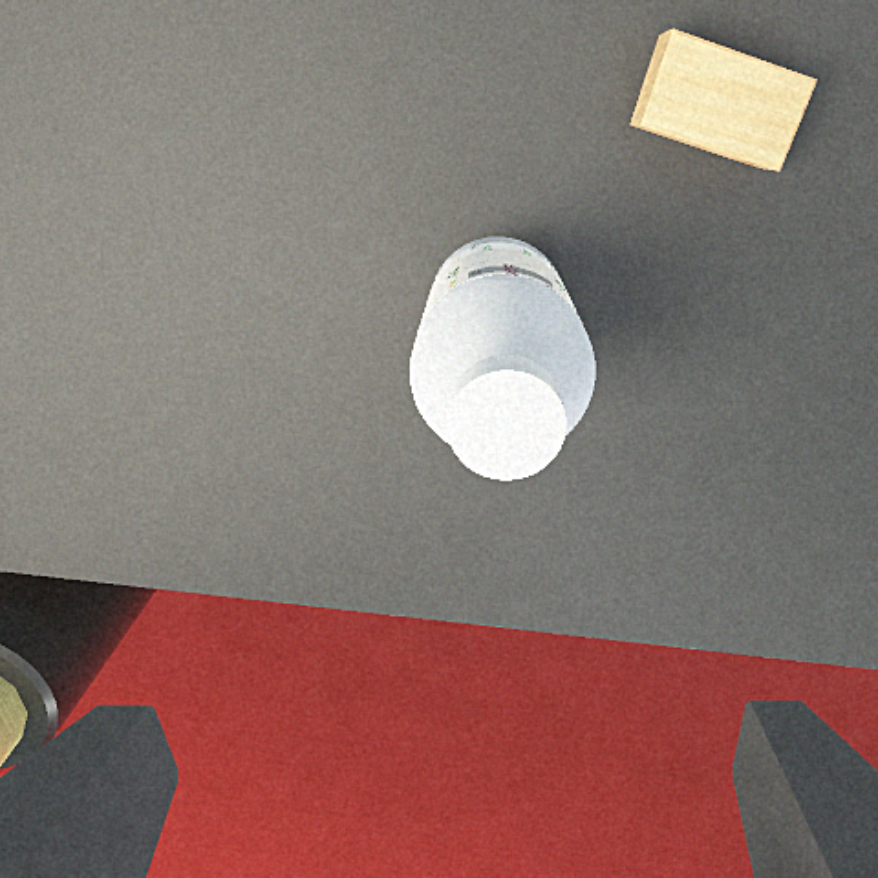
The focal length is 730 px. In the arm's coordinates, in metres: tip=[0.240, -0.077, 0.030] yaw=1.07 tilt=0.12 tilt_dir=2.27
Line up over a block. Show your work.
Block: at (721, 101)
Going straight down, the gripper lands at: (466, 450)
Offset right in the picture ≈ 0.090 m
Offset up in the picture ≈ 0.082 m
Picture right, in the arm's axes = (cos(yaw), sin(yaw)) = (cos(1.07), sin(1.07)) = (0.480, 0.877)
Picture up, in the arm's axes = (-sin(yaw), cos(yaw)) = (-0.877, 0.480)
Move = offset right × picture right + offset up × picture up = 0.090 × (0.480, 0.877) + 0.082 × (-0.877, 0.480) = (-0.029, 0.118) m
Target = tip + move = (0.240, -0.077) + (-0.029, 0.118) = (0.211, 0.041) m
Distance to move = √((-0.029)² + 0.118²) = 0.122 m
Lined up before the move (within 0.02 m)? 0.122 ≥ 0.02, so no
